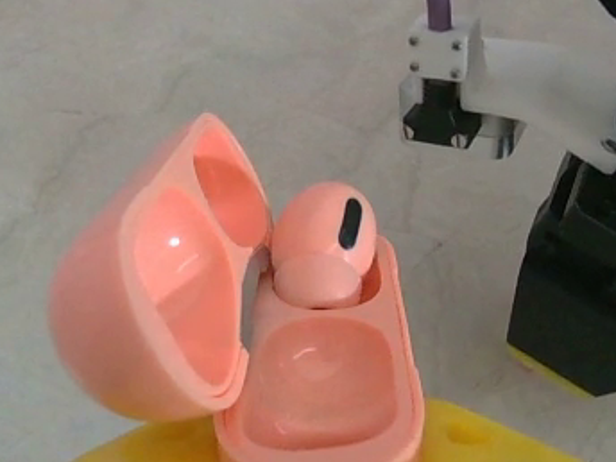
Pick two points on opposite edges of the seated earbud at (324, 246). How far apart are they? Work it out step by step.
Actual span ≈ 1.5 cm
Opposite edges: (271, 246), (375, 246)
Span in pixels = 375 − 271 = 104 px
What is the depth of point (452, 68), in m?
0.23
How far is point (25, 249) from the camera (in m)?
0.31
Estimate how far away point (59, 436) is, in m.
0.26
